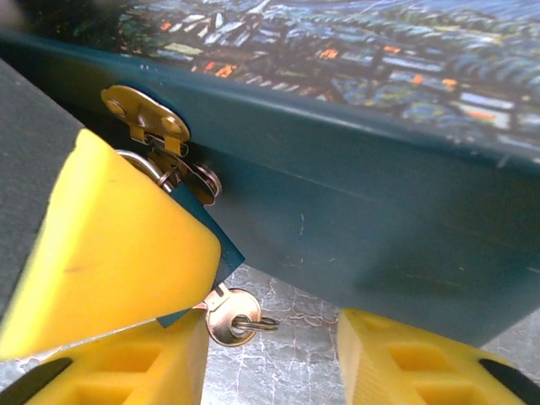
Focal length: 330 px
If someone viewed this photo upside down, would the brass hasp look higher than the key at (229, 315) to them?
A) no
B) yes
A)
If the brass hasp started tipping sideways toward the key at (229, 315), which side of the brass hasp, right or left as the camera sees it, would need a brace?
A) right
B) left
A)
Moving from the brass hasp to the key at (229, 315), does the horizontal pixel coordinate increase?
A) no
B) yes
B)
